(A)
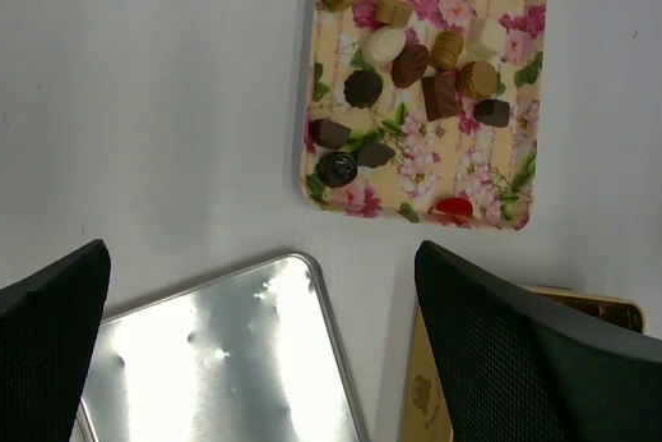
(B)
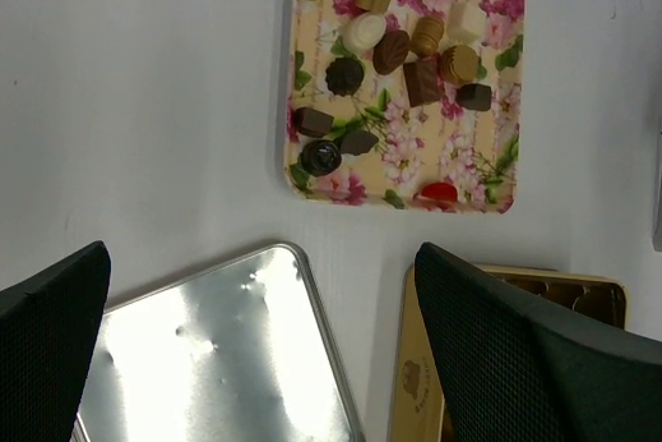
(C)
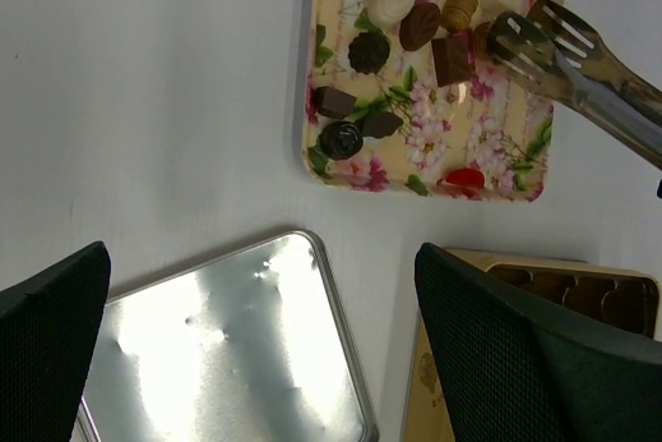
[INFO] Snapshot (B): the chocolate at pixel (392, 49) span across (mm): 25
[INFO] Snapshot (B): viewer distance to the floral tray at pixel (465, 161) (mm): 422
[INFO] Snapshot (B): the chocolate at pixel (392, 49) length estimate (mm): 36
